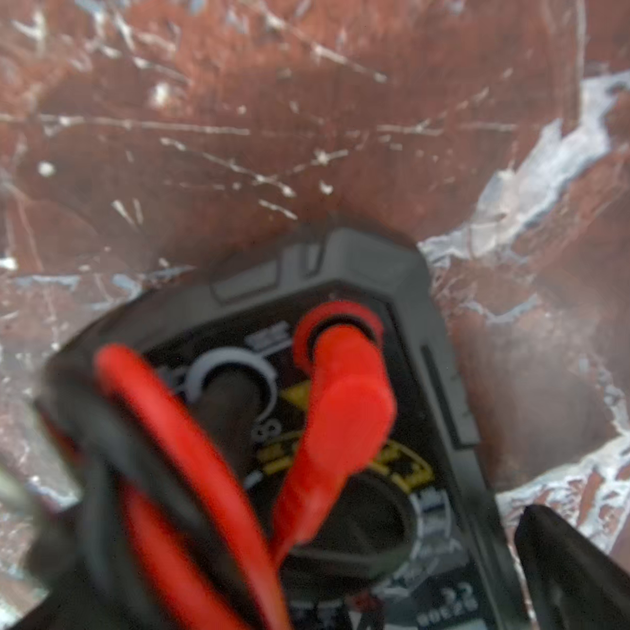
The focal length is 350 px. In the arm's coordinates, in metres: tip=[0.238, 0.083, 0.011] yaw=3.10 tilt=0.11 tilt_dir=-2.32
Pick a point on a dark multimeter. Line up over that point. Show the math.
Dark multimeter: pixel (407, 560)
Going straight down, the gripper lands at: (351, 518)
Error right in the image ≈ 0.009 m
Error up in the image ≈ 0.014 m (as if seen from straight overhead; perspective puts the point's pixel below the landing spot)
Image right, in the arm's axes = (cos(yaw), sin(yaw)) = (cos(3.10), sin(3.10)) = (-0.999, 0.042)
Image up, in the arm's axes = (-sin(yaw), cos(yaw)) = (-0.042, -0.999)
Move = error right × image right + error up × image up = 0.009 × (-0.999, 0.042) + 0.014 × (-0.042, -0.999) = (-0.010, -0.014) m
New position = tip + move = (0.238, 0.083) + (-0.010, -0.014) = (0.228, 0.069) m
Length of the move = √((-0.010)² + (-0.014)²) = 0.017 m
Lined up before moving (within 0.02 m)? 0.017 < 0.02, so yes
